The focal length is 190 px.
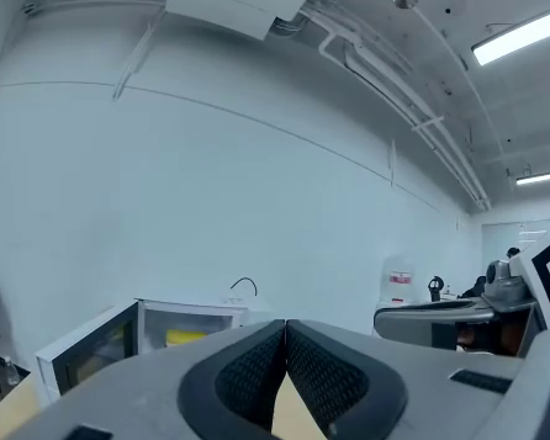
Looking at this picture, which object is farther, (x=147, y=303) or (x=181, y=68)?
(x=181, y=68)

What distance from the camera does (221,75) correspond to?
1166mm

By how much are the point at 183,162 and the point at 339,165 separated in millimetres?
1210

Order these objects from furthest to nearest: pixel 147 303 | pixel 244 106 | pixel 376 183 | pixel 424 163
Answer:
pixel 424 163, pixel 376 183, pixel 244 106, pixel 147 303

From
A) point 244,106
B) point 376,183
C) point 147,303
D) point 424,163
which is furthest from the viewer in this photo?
point 424,163

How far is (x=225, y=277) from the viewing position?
3.358 ft

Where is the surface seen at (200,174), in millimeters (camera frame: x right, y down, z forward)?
(-435, -269, 1037)

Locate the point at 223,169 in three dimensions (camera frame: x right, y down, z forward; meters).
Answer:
(-0.311, -0.310, 1.099)

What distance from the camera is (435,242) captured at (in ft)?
7.414

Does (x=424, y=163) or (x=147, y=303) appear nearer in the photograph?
(x=147, y=303)

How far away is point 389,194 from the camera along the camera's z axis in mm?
1791

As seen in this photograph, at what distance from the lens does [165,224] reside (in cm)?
92.5

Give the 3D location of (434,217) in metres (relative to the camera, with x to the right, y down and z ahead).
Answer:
(2.441, -0.061, 2.319)

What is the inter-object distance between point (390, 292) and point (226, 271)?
1549 mm

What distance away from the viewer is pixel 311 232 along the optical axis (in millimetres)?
1310

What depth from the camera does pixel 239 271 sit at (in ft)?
3.497

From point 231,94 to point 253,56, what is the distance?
539mm

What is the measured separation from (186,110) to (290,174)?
0.811m

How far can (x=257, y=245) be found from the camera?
113.1cm

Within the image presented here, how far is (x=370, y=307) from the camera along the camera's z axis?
150.0cm

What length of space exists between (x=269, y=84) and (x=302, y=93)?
319 millimetres

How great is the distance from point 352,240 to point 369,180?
650mm

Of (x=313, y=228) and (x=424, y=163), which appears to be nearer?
(x=313, y=228)
